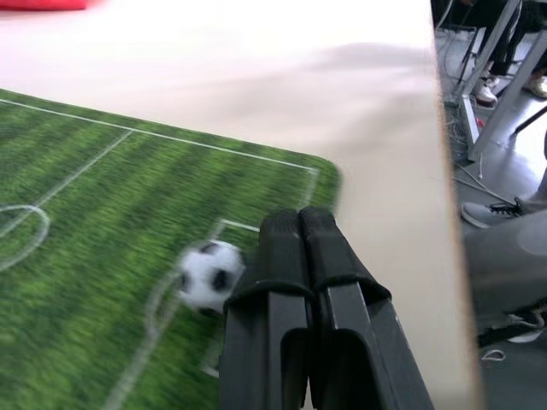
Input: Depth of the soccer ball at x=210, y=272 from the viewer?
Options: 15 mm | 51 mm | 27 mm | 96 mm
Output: 96 mm
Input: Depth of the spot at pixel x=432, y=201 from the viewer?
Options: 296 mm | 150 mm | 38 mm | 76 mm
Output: 150 mm
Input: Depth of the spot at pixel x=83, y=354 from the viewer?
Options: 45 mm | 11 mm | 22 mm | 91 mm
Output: 91 mm
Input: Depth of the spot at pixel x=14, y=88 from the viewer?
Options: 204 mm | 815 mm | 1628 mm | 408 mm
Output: 204 mm
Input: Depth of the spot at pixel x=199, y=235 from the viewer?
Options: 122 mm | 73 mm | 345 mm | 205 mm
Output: 122 mm
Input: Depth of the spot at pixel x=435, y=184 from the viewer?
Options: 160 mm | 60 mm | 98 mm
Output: 160 mm
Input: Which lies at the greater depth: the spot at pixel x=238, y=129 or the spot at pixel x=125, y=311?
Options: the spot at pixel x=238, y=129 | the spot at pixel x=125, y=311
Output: the spot at pixel x=238, y=129
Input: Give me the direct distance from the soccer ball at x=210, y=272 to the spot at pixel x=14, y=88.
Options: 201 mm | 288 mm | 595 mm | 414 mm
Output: 201 mm
